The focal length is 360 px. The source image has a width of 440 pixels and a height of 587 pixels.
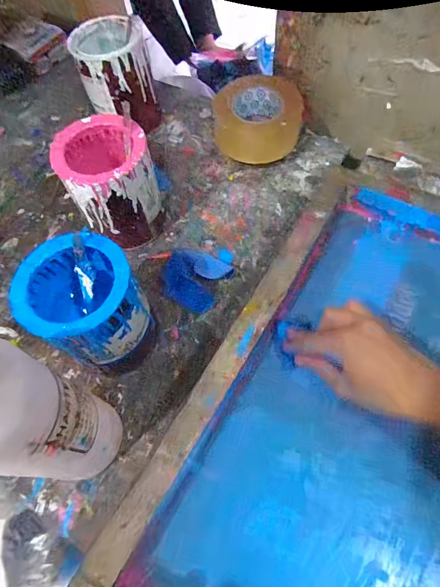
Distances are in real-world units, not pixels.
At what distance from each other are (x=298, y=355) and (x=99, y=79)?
0.486m

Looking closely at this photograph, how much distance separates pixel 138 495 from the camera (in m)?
0.313

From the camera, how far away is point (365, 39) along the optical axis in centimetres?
52.4

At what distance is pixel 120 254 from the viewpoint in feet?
1.155

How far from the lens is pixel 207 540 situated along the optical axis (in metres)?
0.324

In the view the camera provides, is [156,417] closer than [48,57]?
Yes

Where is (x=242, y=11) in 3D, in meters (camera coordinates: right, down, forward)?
(0.094, -1.170, 1.512)

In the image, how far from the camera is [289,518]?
34.3 cm

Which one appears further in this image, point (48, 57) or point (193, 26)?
point (193, 26)

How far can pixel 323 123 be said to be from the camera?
63.4 cm

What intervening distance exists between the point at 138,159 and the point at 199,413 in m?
0.283

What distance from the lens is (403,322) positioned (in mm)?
423

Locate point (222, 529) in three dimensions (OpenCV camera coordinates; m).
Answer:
(0.002, 0.214, 0.331)

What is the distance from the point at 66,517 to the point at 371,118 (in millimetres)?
690

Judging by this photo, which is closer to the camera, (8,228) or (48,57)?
(8,228)

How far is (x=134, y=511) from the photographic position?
0.304m

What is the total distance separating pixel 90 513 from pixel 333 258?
0.409 metres

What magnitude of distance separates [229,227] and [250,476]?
32.9 cm

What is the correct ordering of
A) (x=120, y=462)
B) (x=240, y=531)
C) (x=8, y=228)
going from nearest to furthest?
(x=240, y=531)
(x=120, y=462)
(x=8, y=228)

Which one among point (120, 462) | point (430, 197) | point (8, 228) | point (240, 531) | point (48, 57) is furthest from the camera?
point (48, 57)

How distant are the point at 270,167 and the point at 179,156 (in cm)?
15.0

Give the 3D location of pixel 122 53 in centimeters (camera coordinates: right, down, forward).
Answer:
(-13.8, -34.1, 51.8)

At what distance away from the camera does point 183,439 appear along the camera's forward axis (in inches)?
13.15
